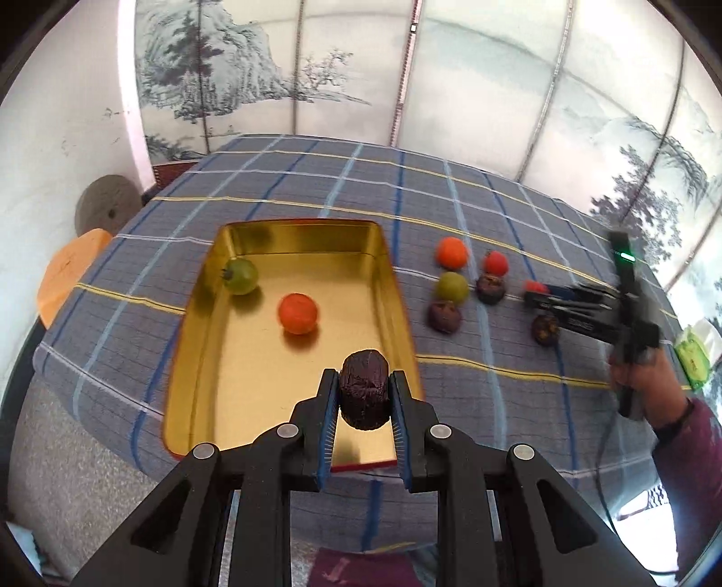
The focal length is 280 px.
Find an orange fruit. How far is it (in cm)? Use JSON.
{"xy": [297, 313], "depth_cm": 23.0}
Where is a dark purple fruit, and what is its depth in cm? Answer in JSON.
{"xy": [364, 389], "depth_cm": 10.1}
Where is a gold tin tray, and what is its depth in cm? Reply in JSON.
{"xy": [244, 384], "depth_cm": 21.2}
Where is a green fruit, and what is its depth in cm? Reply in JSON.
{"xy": [242, 276], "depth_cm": 24.9}
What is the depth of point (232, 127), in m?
1.022
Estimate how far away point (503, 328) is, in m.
0.281
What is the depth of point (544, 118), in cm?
63.5
